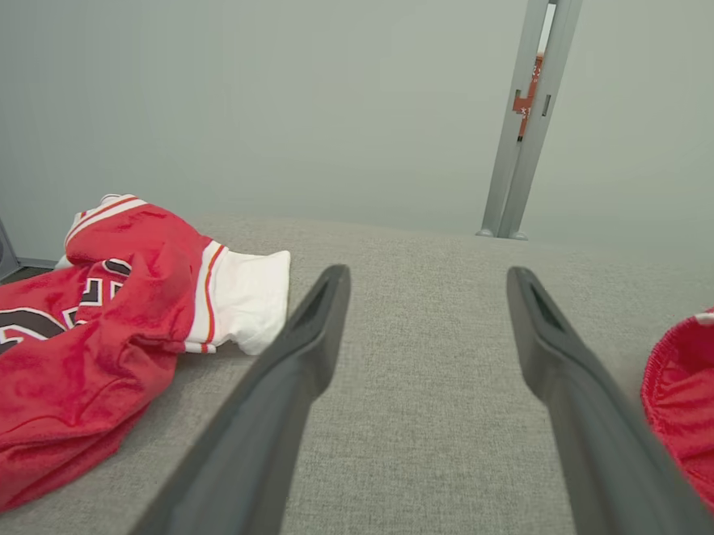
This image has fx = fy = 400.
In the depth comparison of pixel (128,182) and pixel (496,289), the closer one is pixel (496,289).
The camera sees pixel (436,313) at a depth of 0.30 metres.
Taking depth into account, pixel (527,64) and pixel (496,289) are 0.46 metres apart.
